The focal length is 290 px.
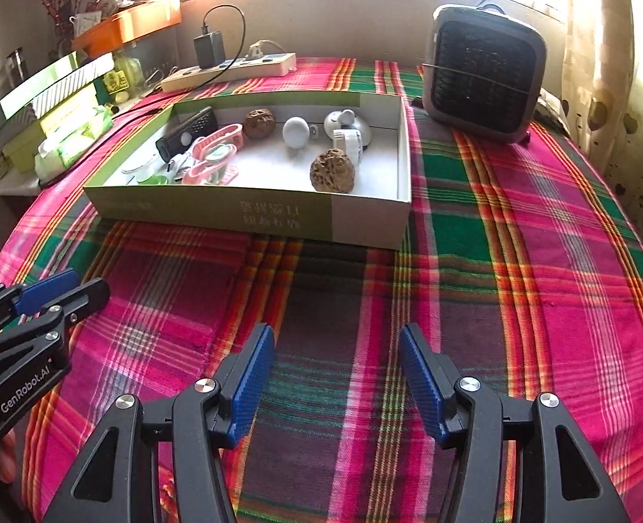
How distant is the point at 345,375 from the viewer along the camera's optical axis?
11.4cm

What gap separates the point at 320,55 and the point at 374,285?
56.4 cm

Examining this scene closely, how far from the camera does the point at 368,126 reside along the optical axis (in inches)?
8.40

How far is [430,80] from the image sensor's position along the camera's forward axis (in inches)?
8.50

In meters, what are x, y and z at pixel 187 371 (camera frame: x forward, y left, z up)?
(0.116, 0.063, -0.051)

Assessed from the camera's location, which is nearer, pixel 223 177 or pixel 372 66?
pixel 223 177

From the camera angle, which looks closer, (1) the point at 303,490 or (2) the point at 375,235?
(1) the point at 303,490

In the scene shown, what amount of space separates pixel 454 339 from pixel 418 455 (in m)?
0.06

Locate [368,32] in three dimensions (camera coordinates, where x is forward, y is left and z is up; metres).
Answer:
(0.427, -0.088, 0.457)

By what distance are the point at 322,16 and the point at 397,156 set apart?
0.47m

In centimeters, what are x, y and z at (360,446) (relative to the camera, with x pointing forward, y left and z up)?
(9.5, -1.5, -7.3)

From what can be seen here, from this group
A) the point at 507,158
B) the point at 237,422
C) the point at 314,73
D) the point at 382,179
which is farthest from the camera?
the point at 314,73

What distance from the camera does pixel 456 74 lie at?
7.69 inches

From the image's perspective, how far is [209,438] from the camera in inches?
2.47

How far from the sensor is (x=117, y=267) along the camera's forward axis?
0.16m

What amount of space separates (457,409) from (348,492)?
5.7cm

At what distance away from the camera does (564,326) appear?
11.3 centimetres

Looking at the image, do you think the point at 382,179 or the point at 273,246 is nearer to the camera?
the point at 273,246

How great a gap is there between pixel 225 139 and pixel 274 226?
11.0 cm

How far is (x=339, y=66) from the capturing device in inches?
15.58

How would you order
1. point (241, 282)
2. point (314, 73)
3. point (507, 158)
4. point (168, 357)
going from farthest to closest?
point (314, 73) > point (507, 158) > point (241, 282) > point (168, 357)

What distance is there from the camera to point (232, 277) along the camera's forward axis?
147mm
